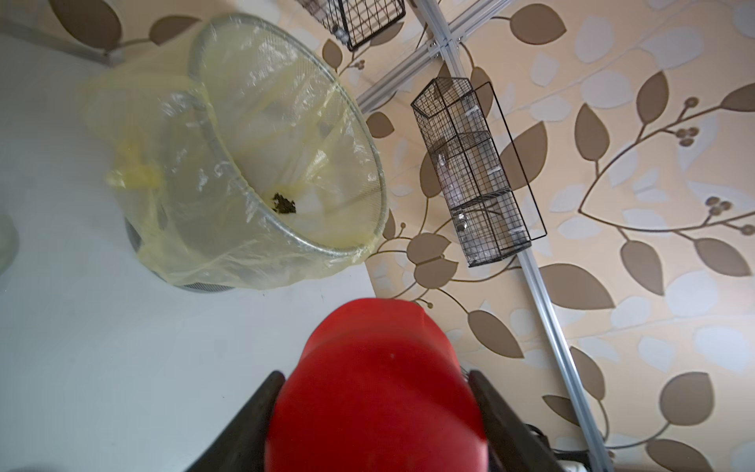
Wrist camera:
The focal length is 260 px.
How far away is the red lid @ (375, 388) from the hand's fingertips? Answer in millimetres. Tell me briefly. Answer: The fingertips are 25 mm from the red lid @ (375, 388).
